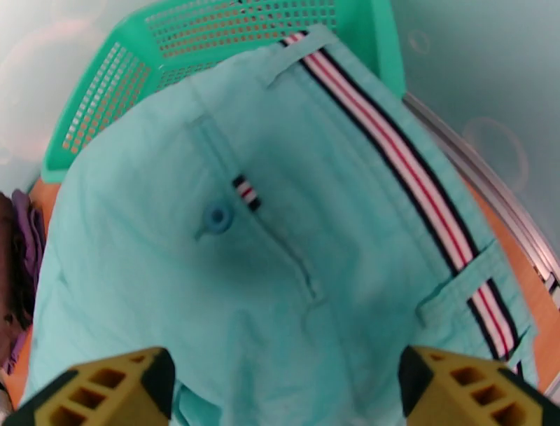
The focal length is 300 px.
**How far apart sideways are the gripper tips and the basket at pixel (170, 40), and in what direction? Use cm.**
16.4 cm left

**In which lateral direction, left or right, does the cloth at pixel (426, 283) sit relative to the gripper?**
right

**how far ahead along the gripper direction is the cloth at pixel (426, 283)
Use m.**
around 0.035 m

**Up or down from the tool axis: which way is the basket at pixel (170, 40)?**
up

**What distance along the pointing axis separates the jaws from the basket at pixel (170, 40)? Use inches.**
around 13.5 in

